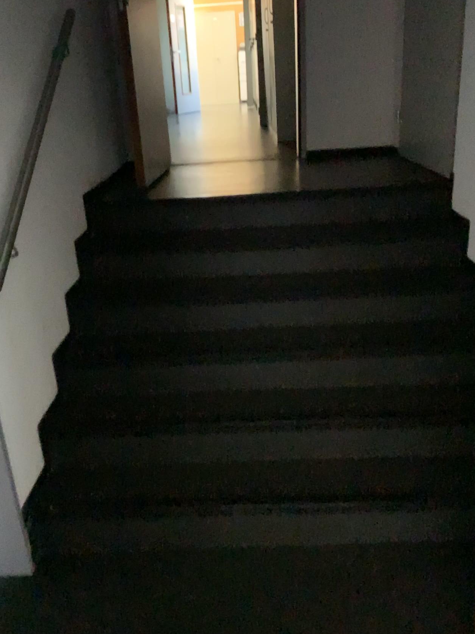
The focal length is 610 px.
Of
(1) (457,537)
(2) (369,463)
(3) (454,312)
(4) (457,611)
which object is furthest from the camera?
(3) (454,312)

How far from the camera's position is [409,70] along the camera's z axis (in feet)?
11.6

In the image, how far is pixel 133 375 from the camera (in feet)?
8.45

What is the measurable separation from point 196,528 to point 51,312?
41.6 inches

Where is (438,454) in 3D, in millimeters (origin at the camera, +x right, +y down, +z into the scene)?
(752, 517, 2301)

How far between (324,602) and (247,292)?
136 centimetres

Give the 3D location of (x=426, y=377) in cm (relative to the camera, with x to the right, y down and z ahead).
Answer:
(77, 25, 251)

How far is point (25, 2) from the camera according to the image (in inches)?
91.3

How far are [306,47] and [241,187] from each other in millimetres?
1220

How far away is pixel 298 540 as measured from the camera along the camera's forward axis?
217 cm

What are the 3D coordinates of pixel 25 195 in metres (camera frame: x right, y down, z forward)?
(-0.78, -0.45, 2.24)

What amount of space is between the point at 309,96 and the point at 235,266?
1.78m

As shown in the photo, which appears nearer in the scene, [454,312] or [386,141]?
[454,312]

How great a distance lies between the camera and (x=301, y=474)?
2.25 meters

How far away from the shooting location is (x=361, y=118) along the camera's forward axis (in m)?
4.12

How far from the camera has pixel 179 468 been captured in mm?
2303

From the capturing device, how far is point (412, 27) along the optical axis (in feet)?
11.3

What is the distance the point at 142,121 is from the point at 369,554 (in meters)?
2.79

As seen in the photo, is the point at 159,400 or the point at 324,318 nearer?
the point at 159,400

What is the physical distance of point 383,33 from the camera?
3.93 meters

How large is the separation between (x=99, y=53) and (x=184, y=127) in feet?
2.81

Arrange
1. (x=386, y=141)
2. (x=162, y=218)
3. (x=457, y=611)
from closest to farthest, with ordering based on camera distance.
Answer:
1. (x=457, y=611)
2. (x=162, y=218)
3. (x=386, y=141)

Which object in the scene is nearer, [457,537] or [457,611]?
[457,611]
